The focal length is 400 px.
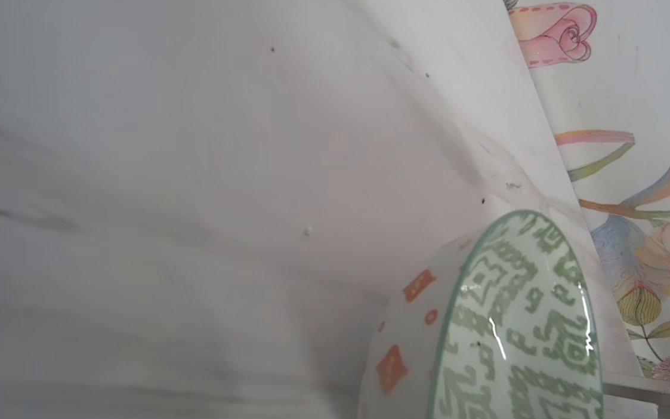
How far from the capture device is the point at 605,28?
276 millimetres

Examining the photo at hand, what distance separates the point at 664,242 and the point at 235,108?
1.387ft

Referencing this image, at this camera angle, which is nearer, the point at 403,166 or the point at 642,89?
the point at 403,166

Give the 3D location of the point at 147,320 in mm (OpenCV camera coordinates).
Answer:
(-44, 25, 102)

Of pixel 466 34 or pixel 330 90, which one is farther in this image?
pixel 466 34

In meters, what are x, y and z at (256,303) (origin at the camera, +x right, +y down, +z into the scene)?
(-0.022, 0.026, 0.120)

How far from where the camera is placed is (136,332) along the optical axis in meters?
0.100

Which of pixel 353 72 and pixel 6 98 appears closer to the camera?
pixel 6 98

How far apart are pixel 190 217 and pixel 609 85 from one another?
0.327m

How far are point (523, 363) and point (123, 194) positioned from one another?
0.157 m

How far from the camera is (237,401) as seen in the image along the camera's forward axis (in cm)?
11.3

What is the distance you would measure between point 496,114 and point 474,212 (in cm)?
6.5

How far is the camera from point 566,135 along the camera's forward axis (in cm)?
33.9

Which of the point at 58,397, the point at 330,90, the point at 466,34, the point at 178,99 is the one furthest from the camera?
the point at 466,34

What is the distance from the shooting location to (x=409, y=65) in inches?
7.12

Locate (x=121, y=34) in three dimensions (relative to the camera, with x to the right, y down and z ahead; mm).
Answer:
(-50, -39, 106)

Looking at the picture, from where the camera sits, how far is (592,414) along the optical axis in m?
0.145

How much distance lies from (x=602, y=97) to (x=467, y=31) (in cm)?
16.6

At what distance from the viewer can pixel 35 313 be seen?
0.292 ft

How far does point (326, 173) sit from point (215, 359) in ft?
0.215

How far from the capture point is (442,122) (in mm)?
194

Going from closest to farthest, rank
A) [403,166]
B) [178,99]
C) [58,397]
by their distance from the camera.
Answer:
[58,397], [178,99], [403,166]

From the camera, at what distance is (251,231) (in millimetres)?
122
